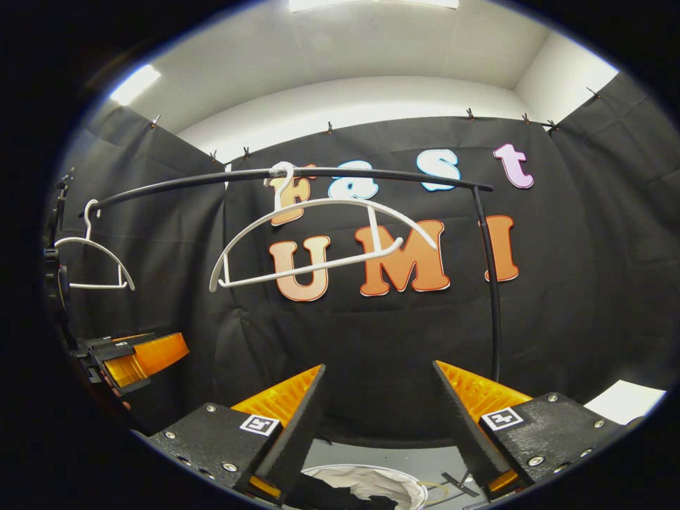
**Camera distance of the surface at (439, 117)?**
roughly 904 millimetres

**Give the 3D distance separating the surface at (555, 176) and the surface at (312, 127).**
roughly 1380 millimetres

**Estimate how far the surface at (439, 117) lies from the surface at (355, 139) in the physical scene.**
roughly 473 millimetres

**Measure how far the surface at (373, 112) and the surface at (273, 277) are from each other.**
roughly 1270 millimetres

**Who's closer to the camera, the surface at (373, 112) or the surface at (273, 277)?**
the surface at (273, 277)

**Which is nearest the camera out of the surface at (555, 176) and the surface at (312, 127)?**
the surface at (555, 176)

